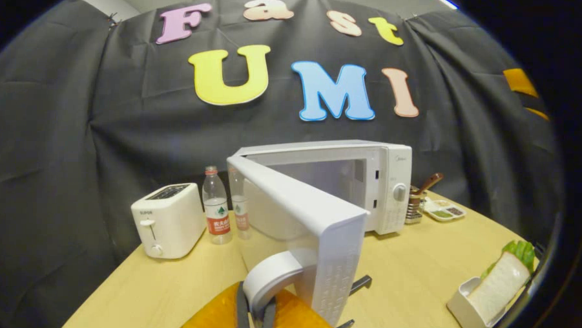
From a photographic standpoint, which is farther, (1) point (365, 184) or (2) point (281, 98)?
(2) point (281, 98)

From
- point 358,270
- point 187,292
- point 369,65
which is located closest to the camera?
point 187,292

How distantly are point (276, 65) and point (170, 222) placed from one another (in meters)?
0.80

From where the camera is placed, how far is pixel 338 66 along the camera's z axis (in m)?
0.88

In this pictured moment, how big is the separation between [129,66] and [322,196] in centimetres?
109.3

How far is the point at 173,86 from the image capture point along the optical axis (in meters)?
0.72

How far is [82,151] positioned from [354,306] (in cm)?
109.1

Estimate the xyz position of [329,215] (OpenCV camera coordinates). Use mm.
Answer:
(21, 31, 108)

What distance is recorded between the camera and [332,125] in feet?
2.89

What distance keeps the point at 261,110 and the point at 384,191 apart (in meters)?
0.57

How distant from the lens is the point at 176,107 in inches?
28.54

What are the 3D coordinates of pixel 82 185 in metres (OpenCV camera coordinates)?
(-0.839, 0.061, 0.515)

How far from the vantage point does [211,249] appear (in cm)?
49.8

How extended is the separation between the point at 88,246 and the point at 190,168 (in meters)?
0.61

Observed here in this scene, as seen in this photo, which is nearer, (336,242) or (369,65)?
(336,242)

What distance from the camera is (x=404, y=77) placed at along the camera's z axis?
962mm

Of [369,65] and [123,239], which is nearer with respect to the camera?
[123,239]

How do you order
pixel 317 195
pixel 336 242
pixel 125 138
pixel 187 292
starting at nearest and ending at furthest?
pixel 336 242 → pixel 317 195 → pixel 187 292 → pixel 125 138

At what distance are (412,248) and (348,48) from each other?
3.350 ft

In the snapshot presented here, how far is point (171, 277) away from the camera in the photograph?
0.35 metres

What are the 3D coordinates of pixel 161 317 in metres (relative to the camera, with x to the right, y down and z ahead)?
(-0.225, 0.316, 0.218)

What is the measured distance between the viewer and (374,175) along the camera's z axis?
0.49m

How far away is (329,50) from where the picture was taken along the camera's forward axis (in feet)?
2.85
